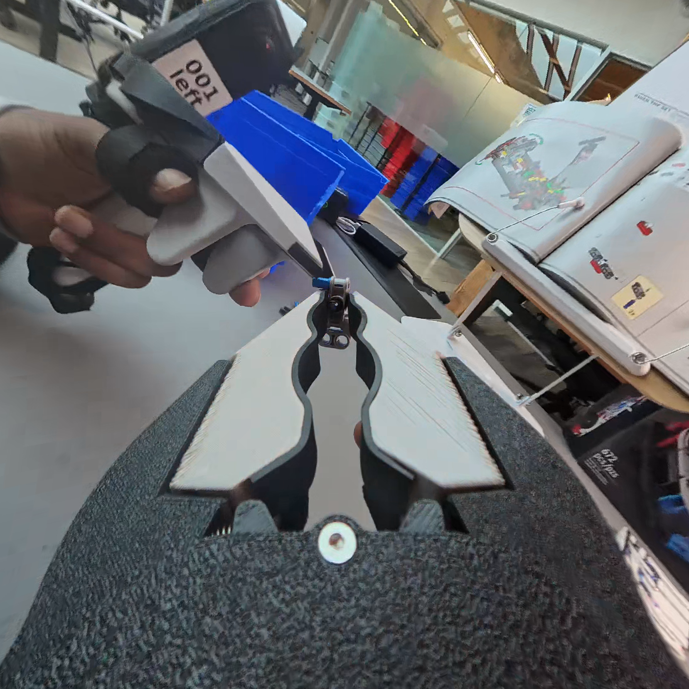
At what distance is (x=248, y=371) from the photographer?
0.298 ft

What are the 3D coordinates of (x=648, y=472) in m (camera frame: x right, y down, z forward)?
(0.377, 0.156, 0.429)

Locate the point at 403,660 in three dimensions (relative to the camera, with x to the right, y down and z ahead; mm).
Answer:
(7, 38, 43)

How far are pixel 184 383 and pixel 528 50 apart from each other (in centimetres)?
519.3

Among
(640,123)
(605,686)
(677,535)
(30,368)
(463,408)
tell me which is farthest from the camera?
(677,535)

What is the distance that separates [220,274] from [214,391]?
115mm

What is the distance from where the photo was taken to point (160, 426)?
76mm

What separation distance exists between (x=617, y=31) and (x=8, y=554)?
4.80 meters

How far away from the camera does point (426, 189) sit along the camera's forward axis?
4779mm

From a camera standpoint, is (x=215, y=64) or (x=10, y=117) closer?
(x=10, y=117)

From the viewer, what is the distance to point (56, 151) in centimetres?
15.5

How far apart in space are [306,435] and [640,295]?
39.7 centimetres

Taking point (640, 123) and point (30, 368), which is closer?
point (30, 368)

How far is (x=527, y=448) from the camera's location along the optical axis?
7.3cm

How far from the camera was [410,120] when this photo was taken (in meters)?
4.54

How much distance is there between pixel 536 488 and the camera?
0.07 metres

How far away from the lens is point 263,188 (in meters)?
0.14

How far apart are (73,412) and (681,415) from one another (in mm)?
593

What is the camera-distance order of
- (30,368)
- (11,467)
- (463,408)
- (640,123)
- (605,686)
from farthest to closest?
(640,123) > (30,368) > (11,467) > (463,408) > (605,686)

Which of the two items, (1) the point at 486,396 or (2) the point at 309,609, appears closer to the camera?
(2) the point at 309,609

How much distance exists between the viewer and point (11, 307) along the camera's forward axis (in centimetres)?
20.1

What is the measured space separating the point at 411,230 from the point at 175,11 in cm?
396.4

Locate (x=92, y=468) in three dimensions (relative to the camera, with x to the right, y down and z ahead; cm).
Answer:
(-12.7, 6.1, 17.0)
